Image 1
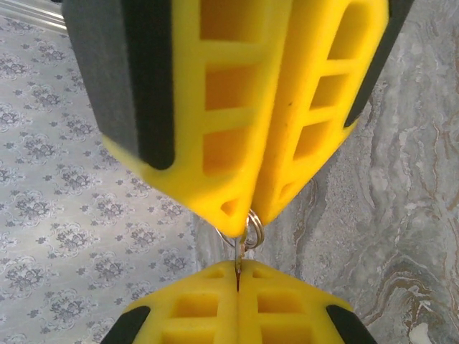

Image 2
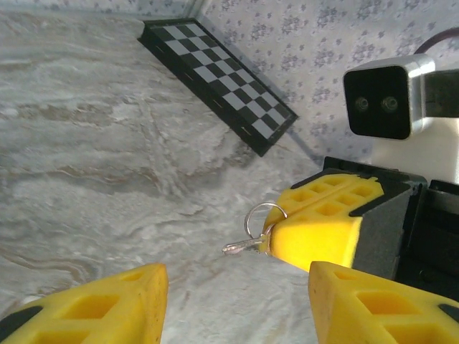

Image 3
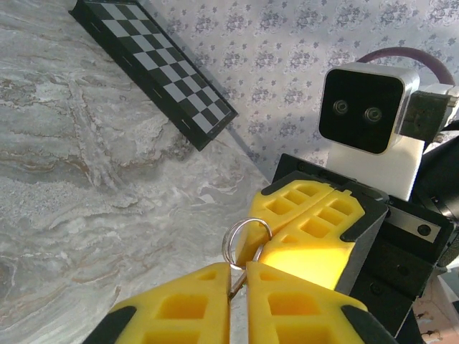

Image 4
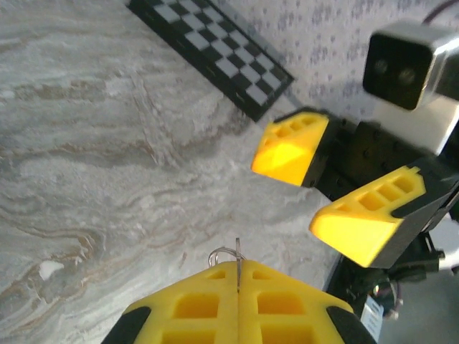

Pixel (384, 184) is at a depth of fifteen centimetres.
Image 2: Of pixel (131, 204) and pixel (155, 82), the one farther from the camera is pixel (155, 82).
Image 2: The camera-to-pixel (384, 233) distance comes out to thirteen centimetres.
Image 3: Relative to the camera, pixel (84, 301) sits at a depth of twenty-nine centimetres.
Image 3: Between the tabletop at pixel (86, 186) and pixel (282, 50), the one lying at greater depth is pixel (282, 50).
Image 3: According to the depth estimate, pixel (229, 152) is sixty-six centimetres from the camera.
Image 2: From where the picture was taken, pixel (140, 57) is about fifty-five centimetres away.
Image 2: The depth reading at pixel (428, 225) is fifteen centimetres.
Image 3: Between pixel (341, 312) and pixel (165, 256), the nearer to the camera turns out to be pixel (341, 312).
